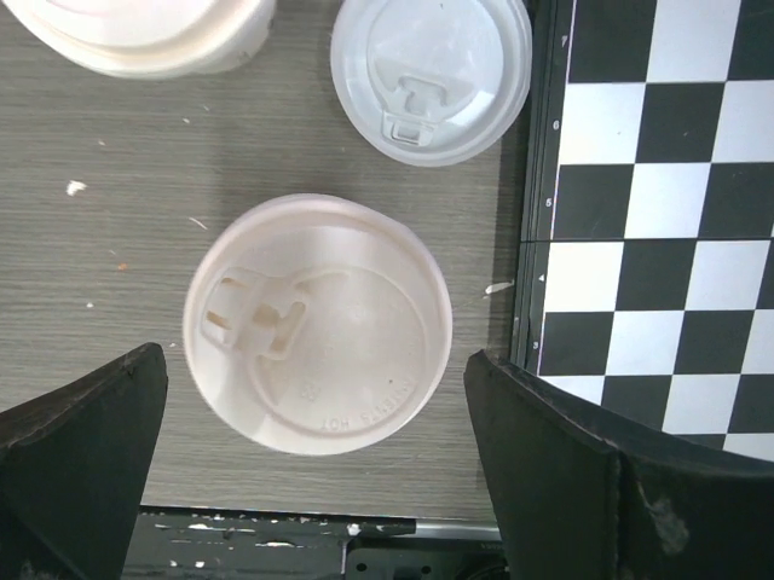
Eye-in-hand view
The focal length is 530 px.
<question>The white lid seen at <428, 54> vs. the checkerboard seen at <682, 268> — which is nearer the gripper?</question>
<answer>The white lid</answer>
